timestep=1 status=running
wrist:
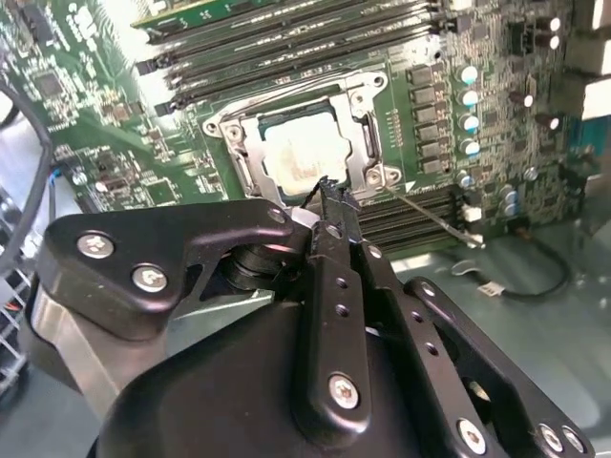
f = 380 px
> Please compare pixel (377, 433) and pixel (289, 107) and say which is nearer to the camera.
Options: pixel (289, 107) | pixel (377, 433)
pixel (377, 433)
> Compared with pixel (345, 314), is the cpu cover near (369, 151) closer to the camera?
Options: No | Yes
No
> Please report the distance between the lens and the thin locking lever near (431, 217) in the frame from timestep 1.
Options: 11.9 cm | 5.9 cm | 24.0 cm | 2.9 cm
24.0 cm
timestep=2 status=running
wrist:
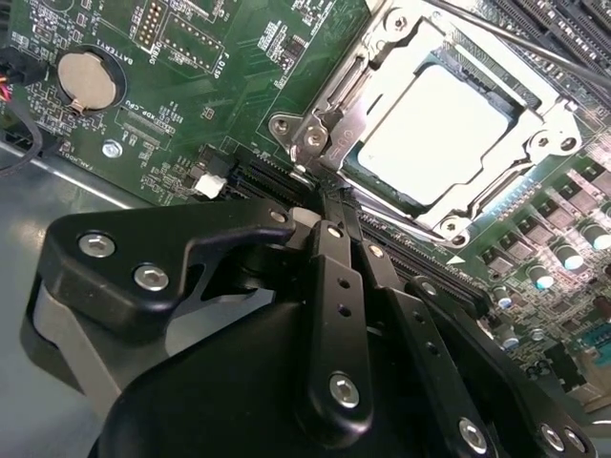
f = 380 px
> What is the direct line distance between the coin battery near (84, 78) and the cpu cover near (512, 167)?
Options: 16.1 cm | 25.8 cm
16.1 cm
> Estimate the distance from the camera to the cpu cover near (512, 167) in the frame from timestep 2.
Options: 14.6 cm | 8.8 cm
14.6 cm
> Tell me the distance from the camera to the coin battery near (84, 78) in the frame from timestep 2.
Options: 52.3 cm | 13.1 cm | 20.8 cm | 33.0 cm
13.1 cm
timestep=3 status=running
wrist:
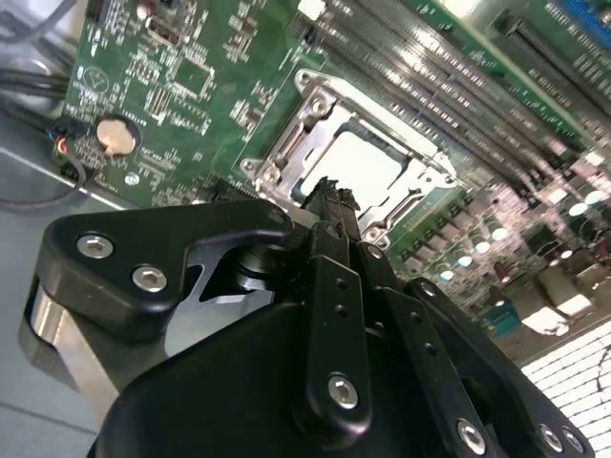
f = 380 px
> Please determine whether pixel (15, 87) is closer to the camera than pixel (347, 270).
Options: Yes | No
No
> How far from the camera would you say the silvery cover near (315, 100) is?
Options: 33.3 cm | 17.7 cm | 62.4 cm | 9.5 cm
17.7 cm
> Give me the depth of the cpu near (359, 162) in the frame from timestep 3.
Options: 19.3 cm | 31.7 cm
19.3 cm
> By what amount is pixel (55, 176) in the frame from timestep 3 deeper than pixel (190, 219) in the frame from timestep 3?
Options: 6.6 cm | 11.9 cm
11.9 cm
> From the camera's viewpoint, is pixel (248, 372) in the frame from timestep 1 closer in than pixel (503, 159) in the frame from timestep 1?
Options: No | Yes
Yes
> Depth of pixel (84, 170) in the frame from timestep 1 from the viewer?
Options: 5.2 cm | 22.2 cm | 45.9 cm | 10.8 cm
22.2 cm
